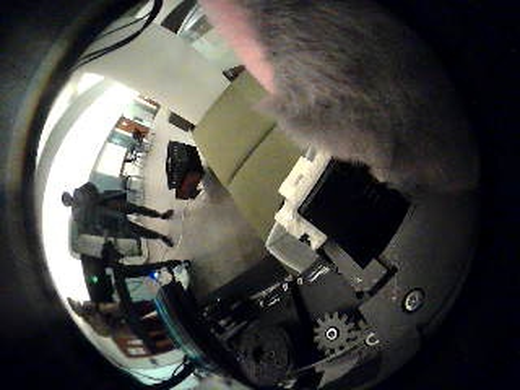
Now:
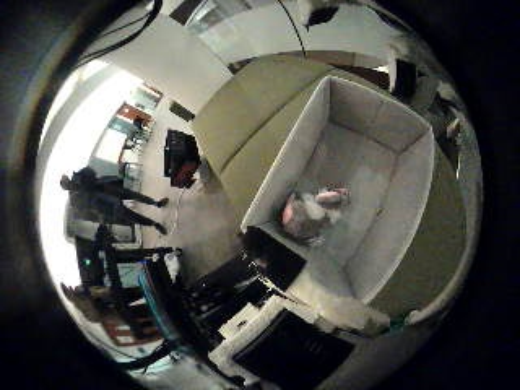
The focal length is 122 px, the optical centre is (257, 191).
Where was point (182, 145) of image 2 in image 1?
[185, 156]
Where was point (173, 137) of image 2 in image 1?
[174, 148]
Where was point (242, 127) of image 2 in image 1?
[247, 135]
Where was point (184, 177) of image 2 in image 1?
[189, 188]
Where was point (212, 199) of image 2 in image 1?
[218, 209]
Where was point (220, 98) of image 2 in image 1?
[220, 106]
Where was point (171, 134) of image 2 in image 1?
[172, 145]
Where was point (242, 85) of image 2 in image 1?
[242, 92]
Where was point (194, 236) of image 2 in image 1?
[202, 247]
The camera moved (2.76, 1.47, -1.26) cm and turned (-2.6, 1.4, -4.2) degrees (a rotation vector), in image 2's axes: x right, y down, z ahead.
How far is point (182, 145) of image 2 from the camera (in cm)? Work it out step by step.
Match in image 1: (185, 156)
Lens distortion: too large to triangulate
Estimated depth ≈ 86.3 cm
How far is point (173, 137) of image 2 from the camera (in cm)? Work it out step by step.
Match in image 1: (174, 148)
Lens distortion: too large to triangulate
Estimated depth ≈ 82.0 cm
